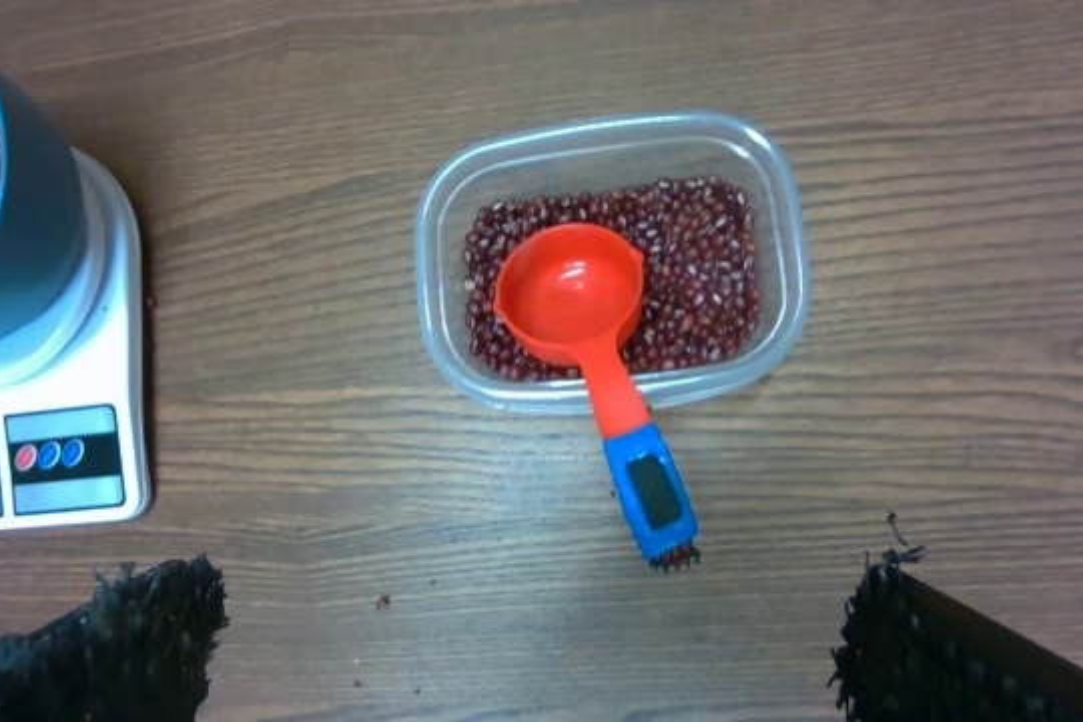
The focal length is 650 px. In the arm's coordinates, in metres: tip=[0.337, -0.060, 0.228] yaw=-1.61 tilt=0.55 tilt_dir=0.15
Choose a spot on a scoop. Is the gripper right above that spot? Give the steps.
Scoop: at (576, 301)
Spot straight below the gripper: (596, 481)
Error right in the picture ~ -0.007 m
Error up in the picture ~ 0.084 m
Picture right, in the arm's axes = (cos(yaw), sin(yaw)) = (cos(-1.61), sin(-1.61)) = (-0.039, -0.999)
Picture up, in the arm's axes = (-sin(yaw), cos(yaw)) = (0.999, -0.039)
Move = error right * picture right + error up * picture up = -0.007 * (-0.039, -0.999) + 0.084 * (0.999, -0.039) = (0.084, 0.004) m
New position = tip + move = (0.337, -0.060) + (0.084, 0.004) = (0.421, -0.056) m
Distance to move = sqrt(0.084**2 + 0.004**2) = 0.084 m
Lined up (within 0.02 m)? 0.084 >= 0.02, so no
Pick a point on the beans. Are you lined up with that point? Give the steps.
Beans: at (708, 253)
Spot straight below the gripper: (596, 481)
Error right in the picture ~ 0.054 m
Error up in the picture ~ 0.105 m
Picture right, in the arm's axes = (cos(yaw), sin(yaw)) = (cos(-1.61), sin(-1.61)) = (-0.039, -0.999)
Picture up, in the arm's axes = (-sin(yaw), cos(yaw)) = (0.999, -0.039)
Move = error right * picture right + error up * picture up = 0.054 * (-0.039, -0.999) + 0.105 * (0.999, -0.039) = (0.103, -0.058) m
New position = tip + move = (0.337, -0.060) + (0.103, -0.058) = (0.440, -0.118) m
Distance to move = sqrt(0.103**2 + (-0.058)**2) = 0.118 m
Lined up (within 0.02 m)? 0.118 >= 0.02, so no
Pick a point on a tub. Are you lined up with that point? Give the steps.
Tub: at (789, 221)
Spot straight below the gripper: (596, 481)
Error right in the picture ~ 0.080 m
Error up in the picture ~ 0.107 m
Picture right, in the arm's axes = (cos(yaw), sin(yaw)) = (cos(-1.61), sin(-1.61)) = (-0.039, -0.999)
Picture up, in the arm's axes = (-sin(yaw), cos(yaw)) = (0.999, -0.039)
Move = error right * picture right + error up * picture up = 0.080 * (-0.039, -0.999) + 0.107 * (0.999, -0.039) = (0.104, -0.084) m
New position = tip + move = (0.337, -0.060) + (0.104, -0.084) = (0.441, -0.144) m
Distance to move = sqrt(0.104**2 + (-0.084)**2) = 0.134 m
Lined up (within 0.02 m)? 0.134 >= 0.02, so no
